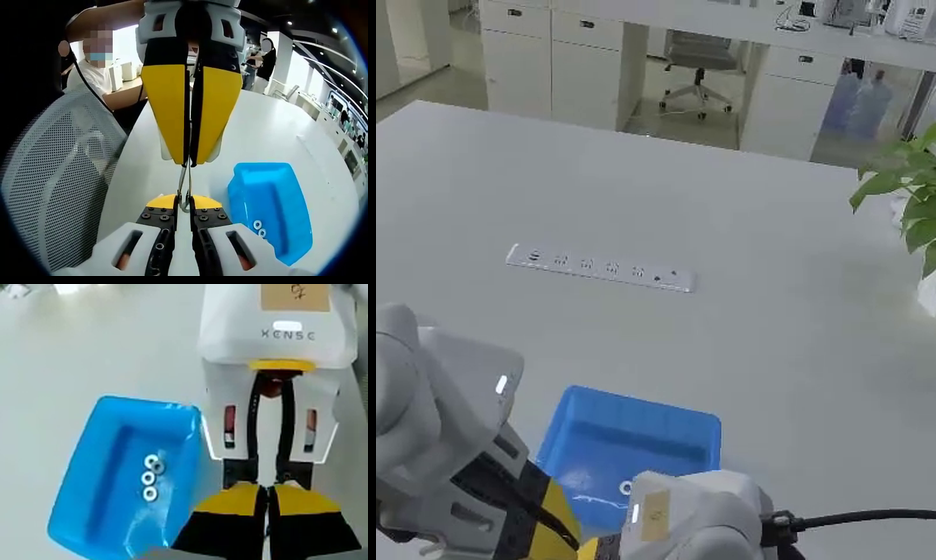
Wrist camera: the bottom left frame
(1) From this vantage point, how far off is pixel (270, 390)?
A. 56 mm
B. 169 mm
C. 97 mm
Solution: B. 169 mm
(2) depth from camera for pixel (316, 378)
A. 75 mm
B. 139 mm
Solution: B. 139 mm
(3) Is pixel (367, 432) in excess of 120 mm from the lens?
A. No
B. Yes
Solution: B. Yes
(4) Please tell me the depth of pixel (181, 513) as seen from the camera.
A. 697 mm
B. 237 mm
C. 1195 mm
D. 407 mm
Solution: B. 237 mm
